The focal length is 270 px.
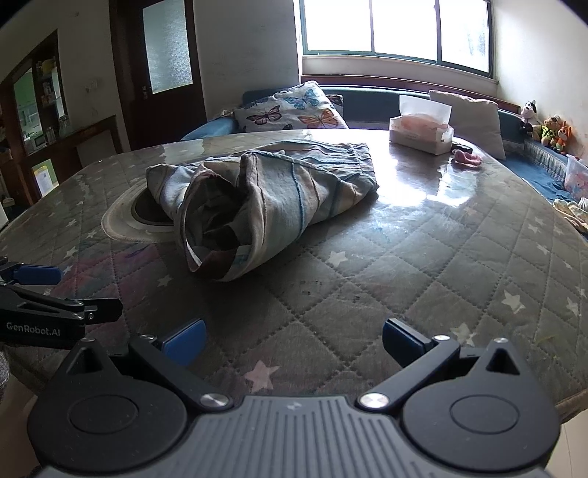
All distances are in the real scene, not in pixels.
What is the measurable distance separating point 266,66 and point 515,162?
2003 millimetres

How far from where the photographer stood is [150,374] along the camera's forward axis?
0.228 feet

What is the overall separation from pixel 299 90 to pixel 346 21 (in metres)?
1.331

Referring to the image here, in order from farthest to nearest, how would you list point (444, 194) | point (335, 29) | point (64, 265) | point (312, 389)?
point (335, 29), point (444, 194), point (64, 265), point (312, 389)

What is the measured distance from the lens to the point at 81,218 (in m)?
0.373

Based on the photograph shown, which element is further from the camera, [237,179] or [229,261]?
[237,179]

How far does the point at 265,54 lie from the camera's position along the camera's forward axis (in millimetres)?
1664

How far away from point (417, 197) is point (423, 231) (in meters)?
0.084

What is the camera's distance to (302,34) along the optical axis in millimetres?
2058

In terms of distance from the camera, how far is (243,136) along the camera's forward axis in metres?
0.646

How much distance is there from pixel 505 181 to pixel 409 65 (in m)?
2.435

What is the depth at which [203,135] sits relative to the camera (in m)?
1.333

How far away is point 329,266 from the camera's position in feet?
0.771

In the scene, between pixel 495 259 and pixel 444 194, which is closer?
pixel 495 259

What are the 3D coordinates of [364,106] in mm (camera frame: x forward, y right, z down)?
(1702, 505, -1051)

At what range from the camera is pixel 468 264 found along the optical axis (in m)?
0.223

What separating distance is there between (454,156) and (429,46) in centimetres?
263.5

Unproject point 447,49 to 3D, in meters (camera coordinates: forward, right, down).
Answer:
(1.882, 1.580, -2.104)

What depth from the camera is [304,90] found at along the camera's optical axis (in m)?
1.576

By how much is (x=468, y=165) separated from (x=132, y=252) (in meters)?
0.575

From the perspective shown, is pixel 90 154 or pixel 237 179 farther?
pixel 90 154

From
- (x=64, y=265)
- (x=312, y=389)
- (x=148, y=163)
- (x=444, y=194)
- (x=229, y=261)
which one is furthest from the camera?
(x=148, y=163)

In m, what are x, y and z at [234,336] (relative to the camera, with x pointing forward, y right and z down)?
(0.184, -0.041, 0.058)
